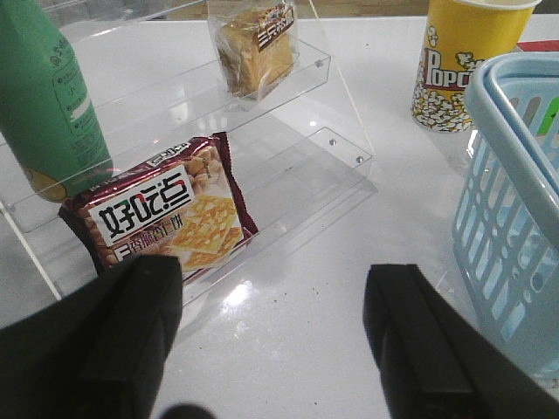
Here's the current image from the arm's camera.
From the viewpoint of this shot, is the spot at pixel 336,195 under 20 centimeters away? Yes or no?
no

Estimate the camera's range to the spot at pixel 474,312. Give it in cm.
approx. 39.4 centimeters

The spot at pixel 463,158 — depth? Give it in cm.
approx. 54.3 centimeters

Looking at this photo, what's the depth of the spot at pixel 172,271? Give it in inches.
approx. 4.1 inches

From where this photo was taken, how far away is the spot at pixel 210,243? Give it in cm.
approx. 39.3 centimeters

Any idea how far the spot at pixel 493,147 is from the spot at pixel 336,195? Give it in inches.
approx. 8.8 inches

